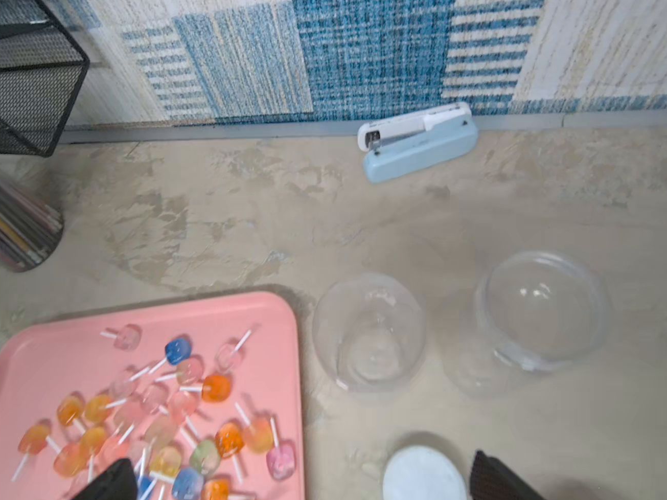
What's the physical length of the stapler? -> around 10.3 centimeters
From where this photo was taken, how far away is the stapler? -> The depth is 32.5 centimeters.
